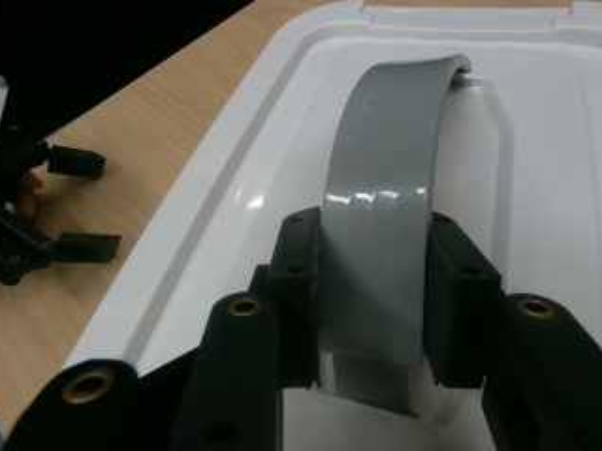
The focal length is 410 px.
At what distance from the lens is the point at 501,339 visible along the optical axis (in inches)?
2.71

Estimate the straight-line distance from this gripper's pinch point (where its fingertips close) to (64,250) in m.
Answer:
0.24

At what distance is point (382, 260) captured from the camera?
99 mm

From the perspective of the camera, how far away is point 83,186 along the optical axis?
0.37m

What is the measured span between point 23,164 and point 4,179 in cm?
2.3

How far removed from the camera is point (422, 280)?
93 mm

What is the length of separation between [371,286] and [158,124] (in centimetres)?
34.9

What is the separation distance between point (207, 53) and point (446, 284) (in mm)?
441

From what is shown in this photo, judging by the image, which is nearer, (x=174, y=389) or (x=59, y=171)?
(x=174, y=389)

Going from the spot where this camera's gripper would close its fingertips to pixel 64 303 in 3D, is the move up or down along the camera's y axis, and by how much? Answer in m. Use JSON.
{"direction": "down", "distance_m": 0.047}

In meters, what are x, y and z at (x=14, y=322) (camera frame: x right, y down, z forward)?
(-0.203, 0.069, 0.300)

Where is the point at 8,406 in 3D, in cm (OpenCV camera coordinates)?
(-18.3, 11.4, 26.5)

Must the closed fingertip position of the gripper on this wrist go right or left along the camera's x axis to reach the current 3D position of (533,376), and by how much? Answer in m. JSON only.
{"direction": "right", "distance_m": 0.018}

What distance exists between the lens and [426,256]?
0.09m

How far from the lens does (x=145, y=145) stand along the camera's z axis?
38.1 cm

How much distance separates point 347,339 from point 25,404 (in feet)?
0.84

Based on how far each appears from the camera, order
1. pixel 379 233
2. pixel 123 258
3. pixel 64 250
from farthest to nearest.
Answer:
1. pixel 123 258
2. pixel 64 250
3. pixel 379 233

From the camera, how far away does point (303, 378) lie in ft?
0.28

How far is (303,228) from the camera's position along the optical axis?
0.10 metres

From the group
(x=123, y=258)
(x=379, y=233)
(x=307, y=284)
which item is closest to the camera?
(x=307, y=284)

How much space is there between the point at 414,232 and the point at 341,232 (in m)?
0.02

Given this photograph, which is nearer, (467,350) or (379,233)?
(467,350)

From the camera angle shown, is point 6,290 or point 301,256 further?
point 6,290

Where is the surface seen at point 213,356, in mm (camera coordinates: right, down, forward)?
(-13, 20, 62)

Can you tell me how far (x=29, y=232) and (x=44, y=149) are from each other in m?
0.10

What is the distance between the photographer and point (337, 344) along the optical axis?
0.11 m

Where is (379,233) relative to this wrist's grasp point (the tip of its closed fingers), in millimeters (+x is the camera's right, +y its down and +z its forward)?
(4, -6, -11)
